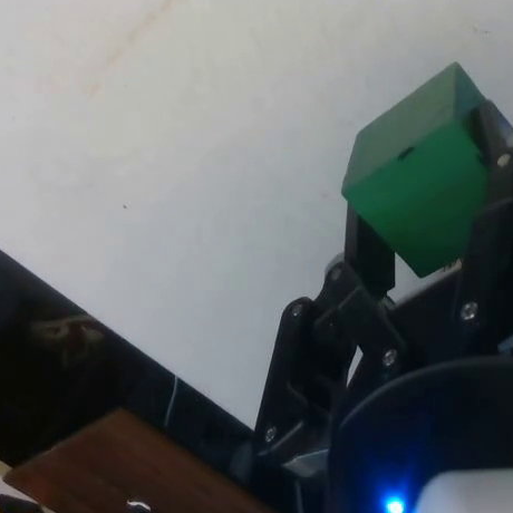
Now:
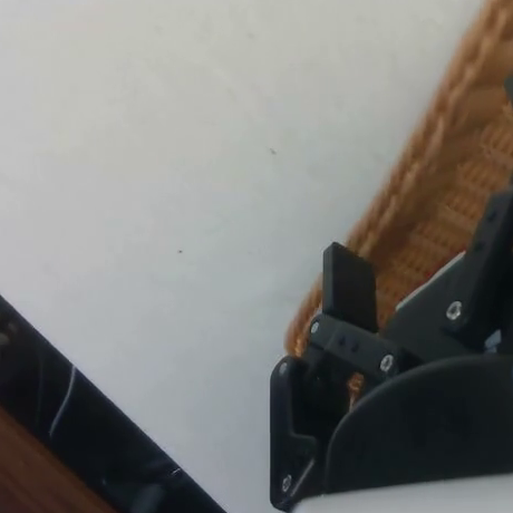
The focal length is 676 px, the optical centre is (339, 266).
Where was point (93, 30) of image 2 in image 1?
[211, 197]
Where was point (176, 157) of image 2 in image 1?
[275, 266]
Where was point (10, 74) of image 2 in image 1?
[153, 224]
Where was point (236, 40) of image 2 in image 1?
[312, 197]
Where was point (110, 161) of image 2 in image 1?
[228, 271]
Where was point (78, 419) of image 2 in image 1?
[184, 406]
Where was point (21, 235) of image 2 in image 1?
[165, 319]
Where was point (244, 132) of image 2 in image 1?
[322, 248]
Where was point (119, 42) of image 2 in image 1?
[230, 203]
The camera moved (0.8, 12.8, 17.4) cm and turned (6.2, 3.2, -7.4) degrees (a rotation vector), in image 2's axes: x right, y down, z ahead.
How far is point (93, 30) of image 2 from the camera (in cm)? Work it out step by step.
Match in image 1: (211, 197)
Lens distortion: small
With the camera's turn undone = (211, 197) rotated by (-6.2, -3.2, 7.4) degrees = (178, 251)
Parallax in y = 251 - 30 = 221 px
Pixels from centre = 251 - 266 = -15 px
Depth = (focal length * move down - pixels from centre * move ahead) / parallax = (676 * 12.8 - (-15) * 17.4) / 221 = (8652.8 - (-261)) / 221 = 8913.8 / 221 = 40.3 cm
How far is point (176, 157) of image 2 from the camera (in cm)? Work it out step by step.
Match in image 1: (275, 266)
Lens distortion: small
With the camera's turn undone = (275, 266) rotated by (-6.2, -3.2, 7.4) degrees = (232, 329)
Parallax in y = 329 - 157 = 172 px
Pixels from centre = 329 - 266 = 63 px
Depth = (focal length * move down - pixels from centre * move ahead) / parallax = (676 * 12.8 - 63 * 17.4) / 172 = (8652.8 - 1096.2) / 172 = 7556.6 / 172 = 43.9 cm
